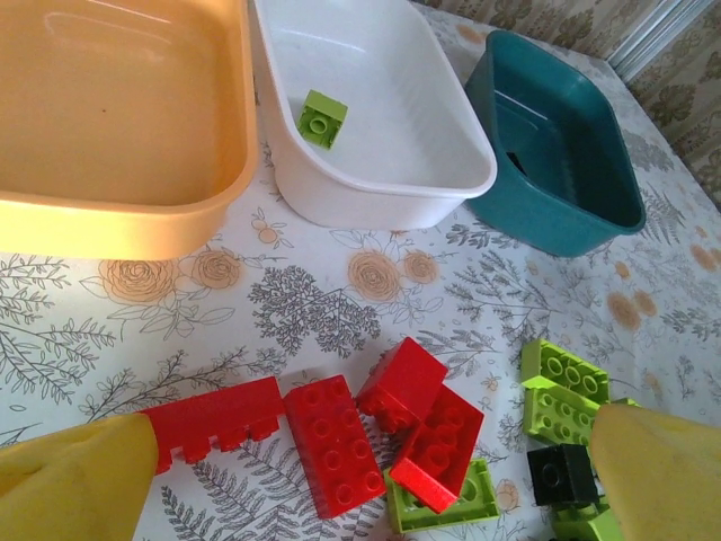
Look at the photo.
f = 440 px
### Which is nearer to the camera, would you say: the orange tray @ (113, 102) or the red bricks @ (347, 446)?
The red bricks.

### Let me know the depth of the tabletop @ (304, 310). No need to be exact.
0.27 m.

### Could you estimate how far pixel (512, 400) is from the camera? No need to be exact.
0.30 m.

### Pixel (602, 202) closer than 0.6 m to the lens? True or false?
True.

### Quick one: depth of pixel (523, 344)? No need to be exact.
0.34 m.

